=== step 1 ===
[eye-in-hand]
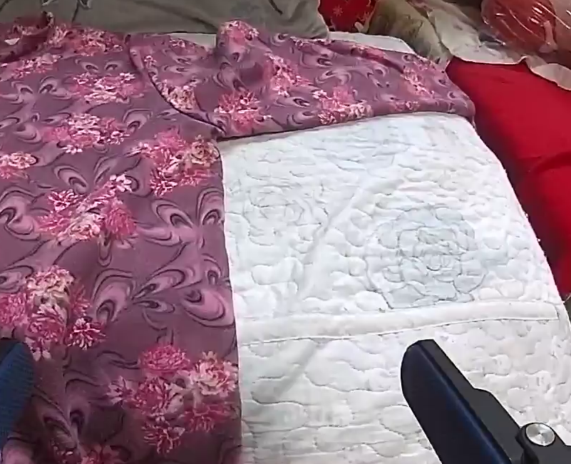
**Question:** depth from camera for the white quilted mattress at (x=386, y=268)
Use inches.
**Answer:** 11.1 inches

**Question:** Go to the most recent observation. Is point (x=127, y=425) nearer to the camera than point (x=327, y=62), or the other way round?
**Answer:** point (x=127, y=425)

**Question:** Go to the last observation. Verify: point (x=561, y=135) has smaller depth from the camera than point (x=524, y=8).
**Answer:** yes

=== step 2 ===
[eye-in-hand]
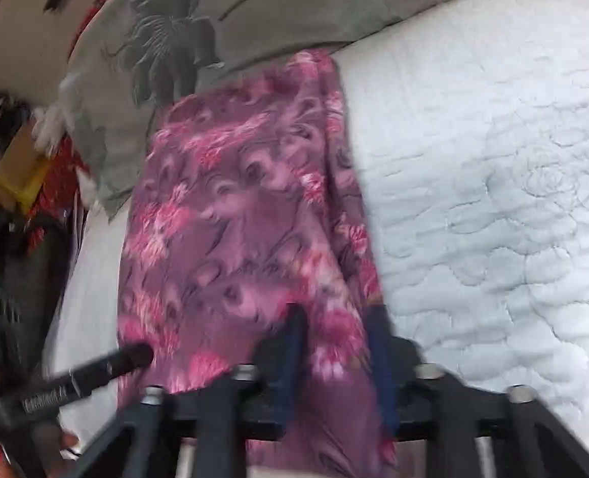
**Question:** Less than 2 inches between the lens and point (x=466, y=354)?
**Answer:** no

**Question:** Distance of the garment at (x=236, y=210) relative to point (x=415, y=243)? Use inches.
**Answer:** 3.8 inches

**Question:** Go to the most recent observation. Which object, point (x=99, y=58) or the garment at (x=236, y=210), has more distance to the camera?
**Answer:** point (x=99, y=58)

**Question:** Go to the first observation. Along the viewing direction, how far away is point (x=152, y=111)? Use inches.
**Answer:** 13.4 inches

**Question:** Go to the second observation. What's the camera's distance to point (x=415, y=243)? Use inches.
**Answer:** 5.2 inches

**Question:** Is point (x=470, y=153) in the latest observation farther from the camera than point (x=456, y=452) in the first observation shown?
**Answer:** yes

